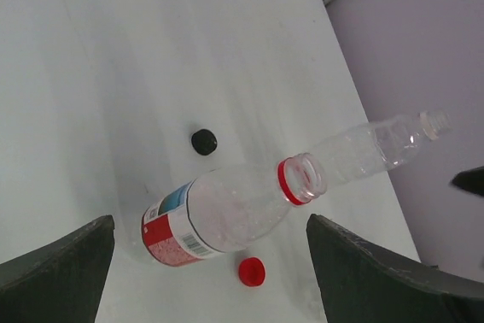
- Flicking between left and right images of a stereo camera here, which would appear to jump less: the bottle near column 219, row 213 or the small round red plastic cap near column 251, row 271?
- the small round red plastic cap
- Moving your eyes downward from the top of the picture, which do you hit first: the black cap near column 204, row 140 or the bottle near column 219, row 213?
- the black cap
- If the small round red plastic cap near column 251, row 271 were moved to the opposite side of the gripper, would it then be to the right of the gripper from the camera's view?
- no
